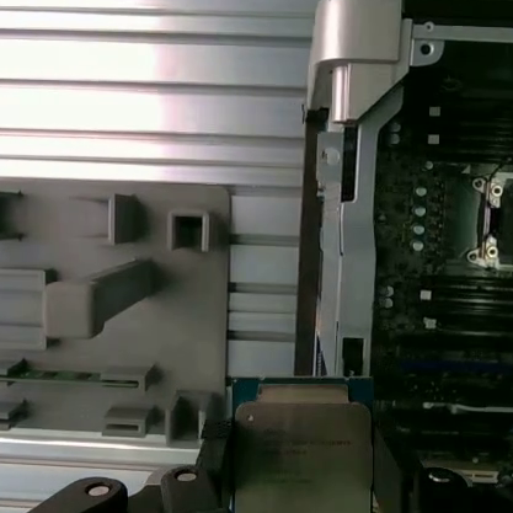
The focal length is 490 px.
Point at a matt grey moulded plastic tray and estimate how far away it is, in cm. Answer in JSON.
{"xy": [99, 279], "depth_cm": 28.7}
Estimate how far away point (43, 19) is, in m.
0.392
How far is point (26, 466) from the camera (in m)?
0.419
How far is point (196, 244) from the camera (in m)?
0.385
